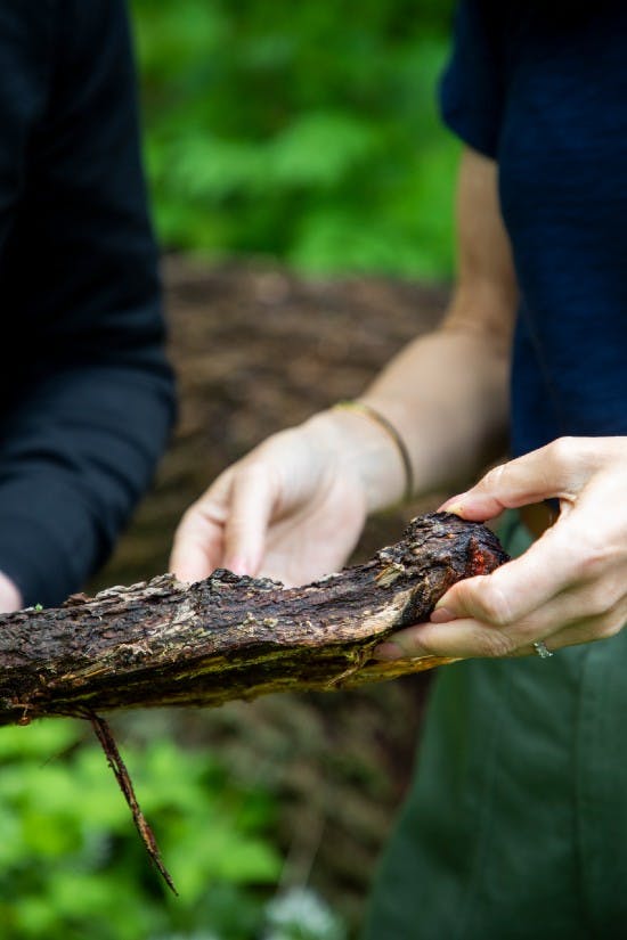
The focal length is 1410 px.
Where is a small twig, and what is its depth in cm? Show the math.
Pixel: (130, 795)
Edges: (94, 713), (176, 893)
Span in pixels = sqrt((176 - 94)**2 + (893 - 713)**2) = 198 px
True span ~ 8.9 cm
Depth = focal length * true span / span in pixels = 1410 * 8.9 / 198 = 63.4 cm
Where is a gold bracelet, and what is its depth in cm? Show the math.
Pixel: (390, 433)
Edges: (355, 399), (413, 495)
Span in pixels = sqrt((413 - 355)**2 + (495 - 399)**2) = 112 px
True span ~ 6.2 cm
Depth = focal length * true span / span in pixels = 1410 * 6.2 / 112 = 78.1 cm
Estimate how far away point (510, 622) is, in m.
0.58
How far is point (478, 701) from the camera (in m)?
0.80
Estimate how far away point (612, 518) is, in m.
0.57
